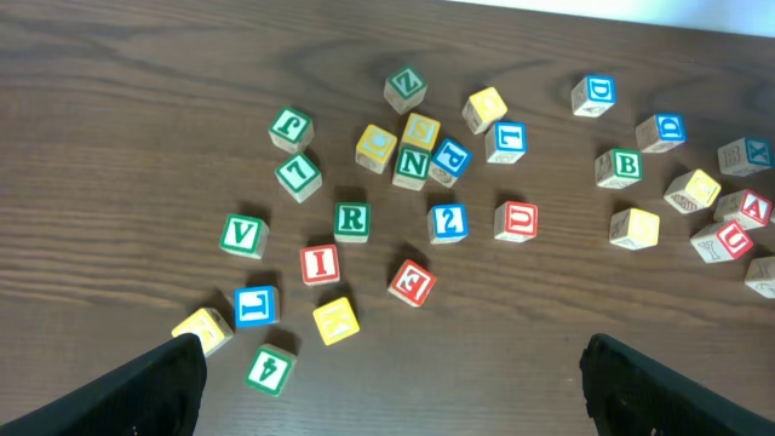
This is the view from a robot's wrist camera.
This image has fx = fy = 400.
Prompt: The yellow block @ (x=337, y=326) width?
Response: About 2.9 cm.

